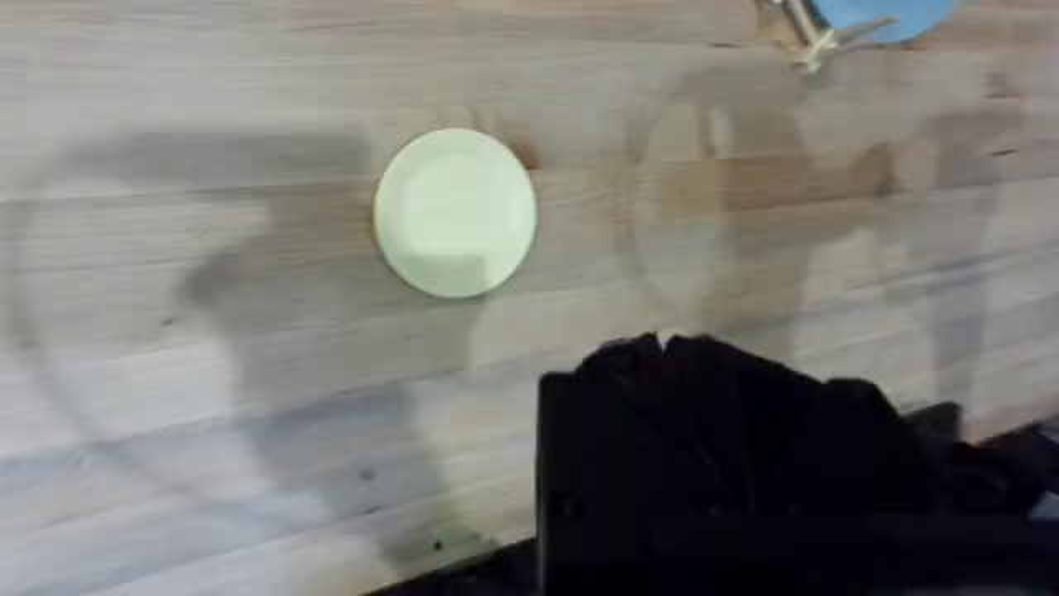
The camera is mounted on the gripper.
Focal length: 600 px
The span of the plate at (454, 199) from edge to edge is 4.5 inches.
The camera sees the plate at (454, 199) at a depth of 16.4 inches.
